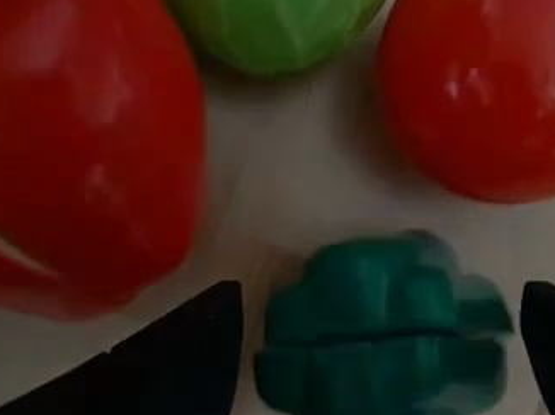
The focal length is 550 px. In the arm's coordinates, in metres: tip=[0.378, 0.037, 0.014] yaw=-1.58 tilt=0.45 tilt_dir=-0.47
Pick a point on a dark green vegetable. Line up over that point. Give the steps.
Dark green vegetable: at (382, 351)
Where the gripper would land: (385, 313)
Error right in the image: about -0.006 m
Error up in the image: about -0.004 m
Image right, in the arm's axes = (cos(yaw), sin(yaw)) = (cos(-1.58), sin(-1.58)) = (-0.009, -1.000)
Image up, in the arm's axes = (-sin(yaw), cos(yaw)) = (1.000, -0.009)
Move = error right * image right + error up * image up = -0.006 * (-0.009, -1.000) + (-0.004) * (1.000, -0.009) = (-0.004, 0.006) m
Target = tip + move = (0.378, 0.037) + (-0.004, 0.006) = (0.374, 0.043) m
Length of the move = sqrt((-0.004)^2 + 0.006^2) = 0.007 m
Lined up to begin with (within 0.02 m)? 0.007 < 0.02, so yes
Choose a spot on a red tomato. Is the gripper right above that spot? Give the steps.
Red tomato: at (521, 58)
Where the gripper would land: (385, 313)
Error right in the image: about 0.019 m
Error up in the image: about 0.045 m
Image right, in the arm's axes = (cos(yaw), sin(yaw)) = (cos(-1.58), sin(-1.58)) = (-0.009, -1.000)
Image up, in the arm's axes = (-sin(yaw), cos(yaw)) = (1.000, -0.009)
Move = error right * image right + error up * image up = 0.019 * (-0.009, -1.000) + 0.045 * (1.000, -0.009) = (0.045, -0.019) m
Target = tip + move = (0.378, 0.037) + (0.045, -0.019) = (0.423, 0.018) m
Length of the move = sqrt(0.045^2 + (-0.019)^2) = 0.049 m
Lined up (within 0.02 m)? 0.049 >= 0.02, so no
